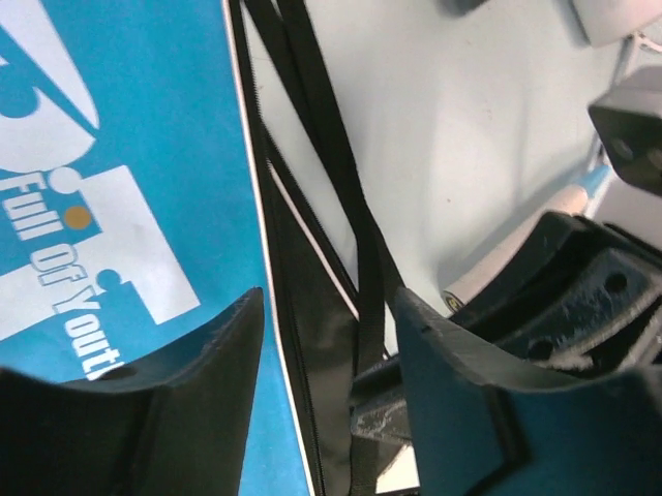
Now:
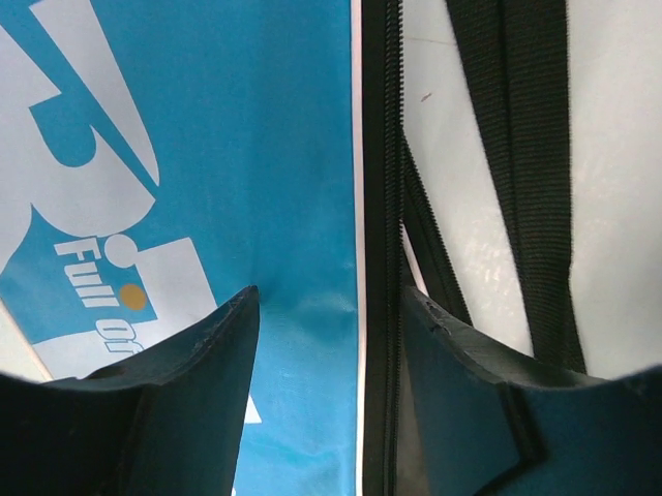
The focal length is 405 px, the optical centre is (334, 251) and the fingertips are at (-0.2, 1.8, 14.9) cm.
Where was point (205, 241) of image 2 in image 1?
[140, 167]
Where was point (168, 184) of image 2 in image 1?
[106, 127]
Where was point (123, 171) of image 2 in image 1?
[65, 119]
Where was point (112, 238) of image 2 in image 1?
[56, 170]
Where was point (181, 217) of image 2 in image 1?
[118, 150]
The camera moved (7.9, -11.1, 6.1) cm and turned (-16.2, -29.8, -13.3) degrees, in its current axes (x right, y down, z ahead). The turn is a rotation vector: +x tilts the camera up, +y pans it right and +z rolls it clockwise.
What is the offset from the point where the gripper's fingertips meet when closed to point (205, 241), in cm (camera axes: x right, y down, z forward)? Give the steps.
Match in image 1: (140, 167)
Lens distortion: small
With the camera's turn undone = (140, 167) rotated by (16.2, 29.8, 13.3) degrees = (393, 29)
Parallax in y = 29 - 241 = -212 px
Pixels from centre = 29 - 251 = -222 px
Depth = (focal length * move down - pixels from centre * move ahead) / parallax = (405 * (-11.1) - (-222) * 6.1) / (-212) = (-4495.5 - (-1354.2)) / (-212) = -3141.3 / (-212) = 14.8 cm
Right of the camera = (x - centre x) * depth / focal length = (205 - 334) * 14.8 / 405 = -4.7 cm
Down from the camera = (y - centre y) * depth / focal length = (241 - 251) * 14.8 / 405 = -0.4 cm
From the fingertips = (right, down, depth) - fingertips = (-4.7, -0.4, 14.8) - (-0.2, 1.8, 14.9) = (-4.5, -2.2, -0.1) cm
Between the fingers? no
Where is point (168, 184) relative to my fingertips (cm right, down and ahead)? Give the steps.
Match in image 1: (106, 127)
Lens distortion: small
With the camera's turn undone = (106, 127) rotated by (16.2, 29.8, 13.3) degrees = (370, -17)
Parallax in x = 370 - 168 = 202 px
Pixels from centre = 370 - 334 = 36 px
Depth = (focal length * move right - pixels from centre * move ahead) / parallax = (405 * 7.9 - 36 * 6.1) / 202 = (3199.5 - 219.6) / 202 = 2979.9 / 202 = 14.8 cm
Right of the camera = (x - centre x) * depth / focal length = (168 - 334) * 14.8 / 405 = -6.1 cm
Down from the camera = (y - centre y) * depth / focal length = (184 - 251) * 14.8 / 405 = -2.4 cm
From the fingertips = (right, down, depth) - fingertips = (-6.1, -2.4, 14.8) - (-0.2, 1.8, 14.9) = (-5.9, -4.2, -0.1) cm
Between the fingers? no
